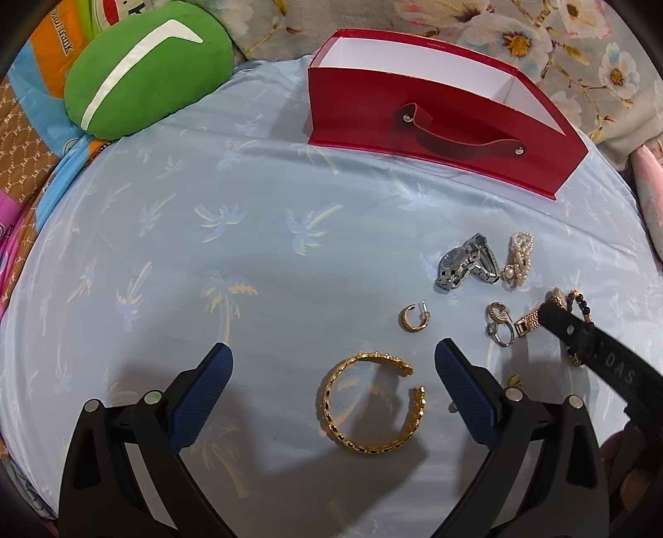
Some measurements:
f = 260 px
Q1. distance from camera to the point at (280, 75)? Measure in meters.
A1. 0.334

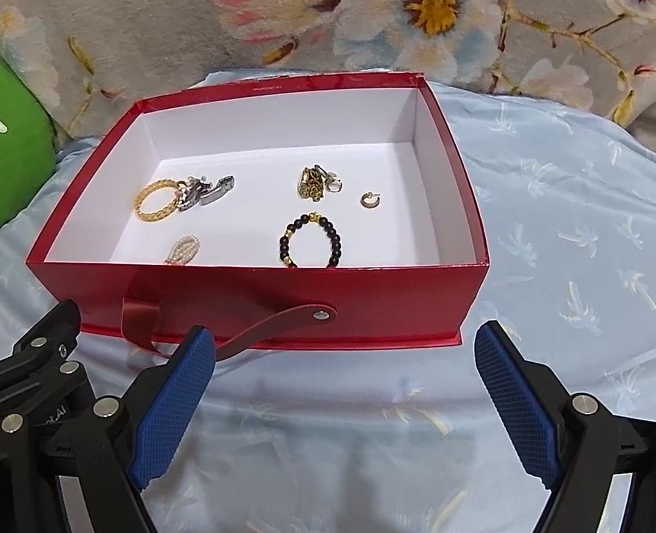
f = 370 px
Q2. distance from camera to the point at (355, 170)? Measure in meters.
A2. 0.377

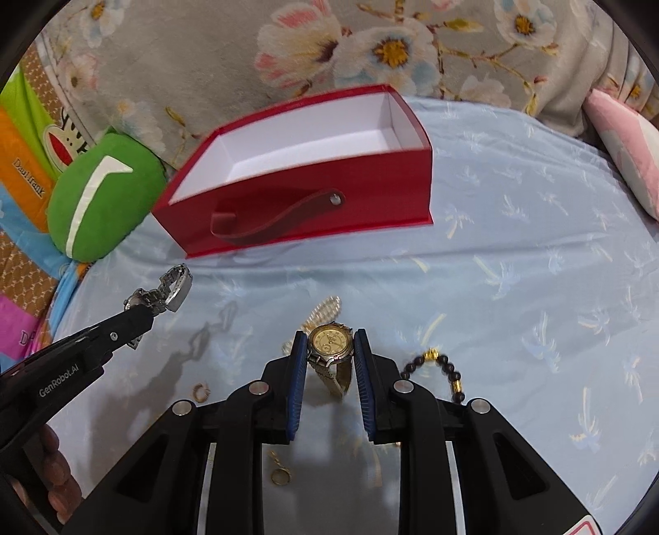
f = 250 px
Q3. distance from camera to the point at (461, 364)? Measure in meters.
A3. 0.160

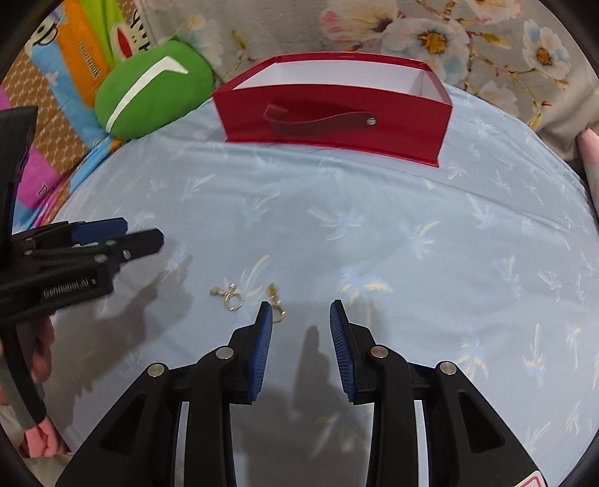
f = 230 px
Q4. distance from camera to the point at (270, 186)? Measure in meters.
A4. 0.244

